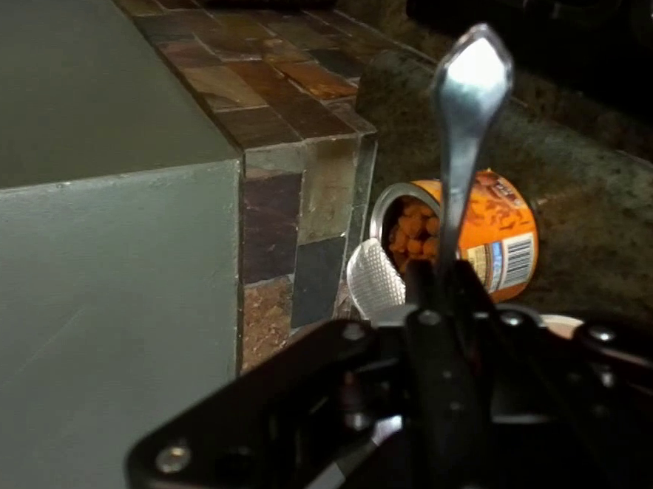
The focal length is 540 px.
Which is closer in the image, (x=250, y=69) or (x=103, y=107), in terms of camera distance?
(x=103, y=107)

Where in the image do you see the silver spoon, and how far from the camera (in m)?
(472, 83), 0.134 m

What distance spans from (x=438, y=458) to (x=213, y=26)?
66.5cm

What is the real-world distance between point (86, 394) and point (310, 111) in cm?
29.2

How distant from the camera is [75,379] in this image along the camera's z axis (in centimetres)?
42.5

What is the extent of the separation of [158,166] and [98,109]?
10.8 centimetres

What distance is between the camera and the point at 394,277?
33.8 centimetres

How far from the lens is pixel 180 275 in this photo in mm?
418

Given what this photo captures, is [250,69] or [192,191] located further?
[250,69]

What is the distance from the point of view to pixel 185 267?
41.6cm

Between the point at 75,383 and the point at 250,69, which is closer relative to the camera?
the point at 75,383

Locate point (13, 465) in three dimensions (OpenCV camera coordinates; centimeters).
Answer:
(-25.1, 17.8, 44.4)

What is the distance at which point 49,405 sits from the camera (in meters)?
0.427

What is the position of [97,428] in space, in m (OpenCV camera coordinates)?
(-0.193, 0.156, 0.465)

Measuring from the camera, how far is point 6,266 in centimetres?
35.3

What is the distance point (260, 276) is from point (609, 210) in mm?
275

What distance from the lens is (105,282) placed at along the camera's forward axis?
0.391 meters

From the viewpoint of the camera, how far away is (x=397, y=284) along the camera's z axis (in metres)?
0.335
